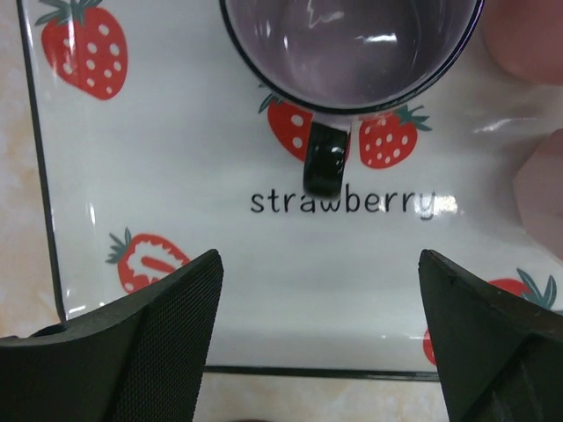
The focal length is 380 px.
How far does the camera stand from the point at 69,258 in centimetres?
25.2

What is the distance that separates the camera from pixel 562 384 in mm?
57

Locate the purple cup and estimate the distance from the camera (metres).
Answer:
(350, 45), 0.200 metres

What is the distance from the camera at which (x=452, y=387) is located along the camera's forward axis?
0.107m

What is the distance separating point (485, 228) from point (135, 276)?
21.6 centimetres

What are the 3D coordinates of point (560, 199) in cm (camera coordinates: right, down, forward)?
(10.7, -0.5, 13.5)

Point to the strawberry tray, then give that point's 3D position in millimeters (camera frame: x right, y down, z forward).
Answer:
[161,158], at (-71, -31, 236)

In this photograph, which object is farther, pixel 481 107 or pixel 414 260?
pixel 414 260

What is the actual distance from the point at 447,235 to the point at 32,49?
0.846ft

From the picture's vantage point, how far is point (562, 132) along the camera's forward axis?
0.157 metres

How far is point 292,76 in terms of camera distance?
0.679 feet

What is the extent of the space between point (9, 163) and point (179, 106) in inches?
4.78

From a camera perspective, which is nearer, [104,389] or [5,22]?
[104,389]

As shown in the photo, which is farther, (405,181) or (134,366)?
(405,181)

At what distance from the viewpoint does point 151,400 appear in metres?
0.090

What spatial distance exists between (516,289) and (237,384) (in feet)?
0.612

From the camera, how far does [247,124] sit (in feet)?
0.731

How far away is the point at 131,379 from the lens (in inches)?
3.18

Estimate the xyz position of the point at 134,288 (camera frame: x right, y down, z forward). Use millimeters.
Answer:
(-93, 50, 253)
